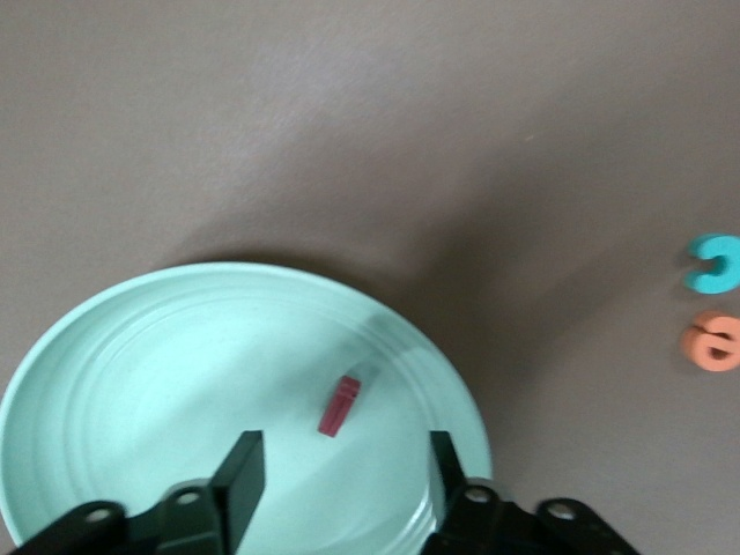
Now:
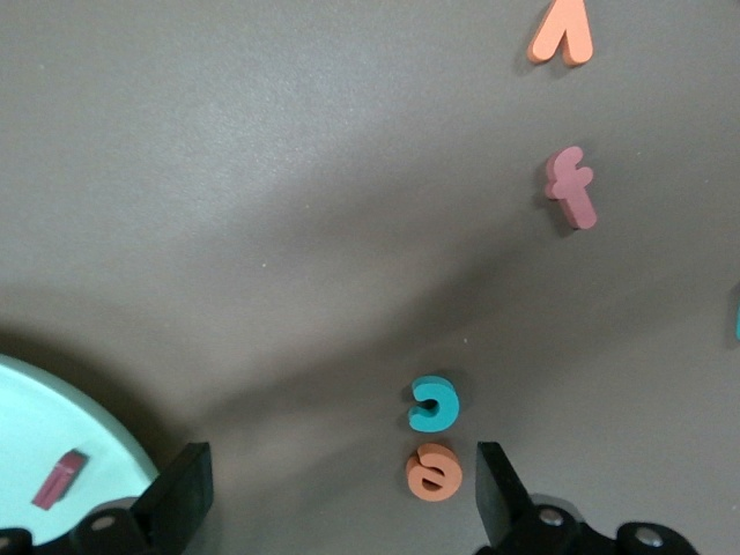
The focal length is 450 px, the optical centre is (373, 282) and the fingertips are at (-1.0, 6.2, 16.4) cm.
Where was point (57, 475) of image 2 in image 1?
[339, 402]
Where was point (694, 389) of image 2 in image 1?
out of view
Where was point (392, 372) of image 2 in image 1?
[665, 237]
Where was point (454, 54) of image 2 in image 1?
out of view
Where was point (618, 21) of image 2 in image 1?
out of view
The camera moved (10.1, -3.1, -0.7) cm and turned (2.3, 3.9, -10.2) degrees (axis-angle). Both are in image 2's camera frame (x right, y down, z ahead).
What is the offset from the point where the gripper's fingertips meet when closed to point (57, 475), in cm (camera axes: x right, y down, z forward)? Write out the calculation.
Match in image 1: (339, 402)
Lens distortion: small
Corrected for the turn = (339, 402) rotated by (-2.3, -3.9, 10.2) degrees = (285, 412)
Shift in x = 285 − 57 = 228 px
Pixels from centre = 285 − 373 = -88 px
Depth = (focal length × move right − pixels from centre × move ahead) ÷ shift = (450 × 10.1 − (-88) × (-0.7)) ÷ 228 = (4545 − 61.6) ÷ 228 = 4483.4 ÷ 228 = 19.7 cm
Right of the camera ≈ -14.1 cm
Down from the camera ≈ 8.5 cm
From the fingertips = (right, down, depth) − fingertips = (-14.1, 8.5, 19.7) − (-1.0, 6.2, 16.4) = (-13.1, 2.3, 3.3) cm
Would the fingertips close on that exact spot? no
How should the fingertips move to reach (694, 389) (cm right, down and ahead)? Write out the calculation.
Match in image 1: out of view, so can't triangulate
Depth by eye ≈ 20.8 cm
Right of the camera ≈ 15.0 cm
Down from the camera ≈ 5.0 cm
From the fingertips = (right, down, depth) − fingertips = (15.0, 5.0, 20.8) − (-1.0, 6.2, 16.4) = (16.0, -1.2, 4.4) cm
Would the fingertips close on that exact spot? no
